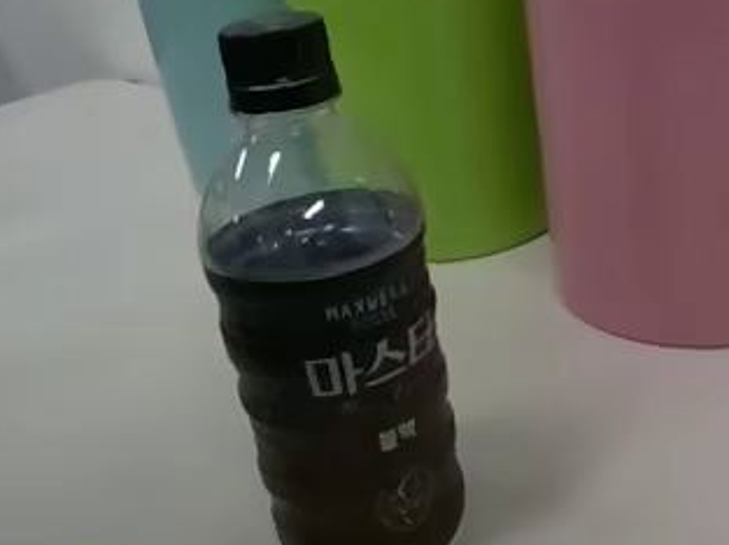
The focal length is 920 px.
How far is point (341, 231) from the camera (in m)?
0.26
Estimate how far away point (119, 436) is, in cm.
41.4
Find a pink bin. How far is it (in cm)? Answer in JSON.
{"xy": [718, 59], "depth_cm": 35.8}
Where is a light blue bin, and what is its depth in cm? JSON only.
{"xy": [189, 12], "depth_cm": 58.5}
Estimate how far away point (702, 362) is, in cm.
41.3
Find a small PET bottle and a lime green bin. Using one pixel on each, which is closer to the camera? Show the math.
Small PET bottle: at (336, 303), depth ~ 25.8 cm
Lime green bin: at (406, 36), depth ~ 47.1 cm
Comparison: 25.8 < 47.1
Closer: small PET bottle
